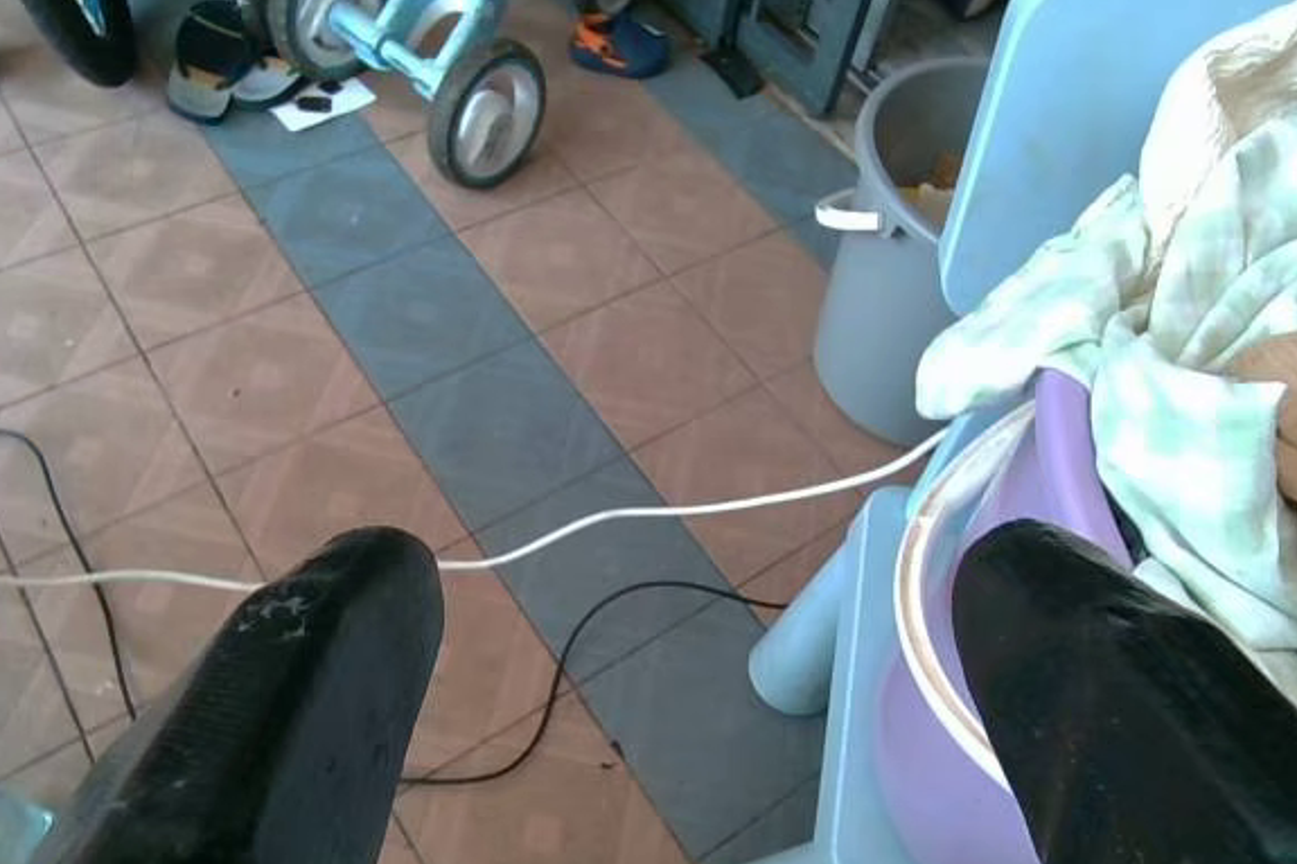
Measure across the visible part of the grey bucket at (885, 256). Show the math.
Actual size ≈ 36.6 cm
Opposite edges: (863, 425), (911, 67)
Size in pixels = sqrt((911 - 863)^2 + (425 - 67)^2) = 361 px
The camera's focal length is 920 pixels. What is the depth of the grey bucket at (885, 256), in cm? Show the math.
Distance = focal length * actual size / size in pixels = 920 * 36.6 / 361 = 93.3 cm
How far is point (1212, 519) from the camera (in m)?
0.24
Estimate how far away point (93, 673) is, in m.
0.83
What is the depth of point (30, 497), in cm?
90.6
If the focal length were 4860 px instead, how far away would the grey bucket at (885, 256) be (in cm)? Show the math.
Distance = focal length * actual size / size in pixels = 4860 * 36.6 / 361 = 492.7 cm
